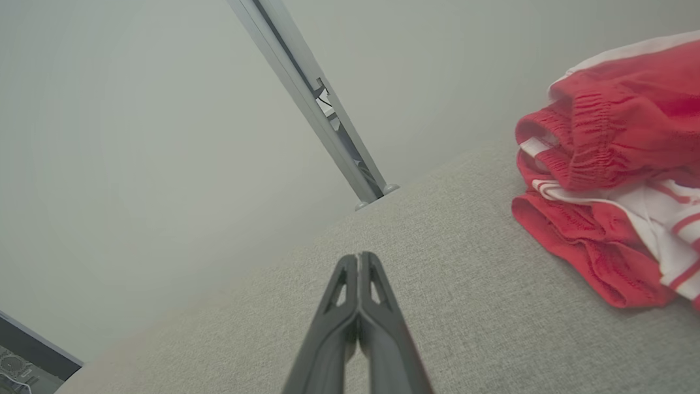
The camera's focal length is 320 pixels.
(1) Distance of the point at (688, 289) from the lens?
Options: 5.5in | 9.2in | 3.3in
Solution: 5.5in
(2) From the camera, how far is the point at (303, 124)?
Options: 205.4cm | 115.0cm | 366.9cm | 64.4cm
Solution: 64.4cm
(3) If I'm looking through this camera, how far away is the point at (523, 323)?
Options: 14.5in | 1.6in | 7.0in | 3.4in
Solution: 7.0in
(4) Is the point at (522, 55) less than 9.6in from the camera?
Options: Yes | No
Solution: No
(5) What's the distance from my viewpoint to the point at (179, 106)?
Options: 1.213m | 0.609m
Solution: 0.609m
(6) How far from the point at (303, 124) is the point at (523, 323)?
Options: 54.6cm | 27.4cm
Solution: 54.6cm
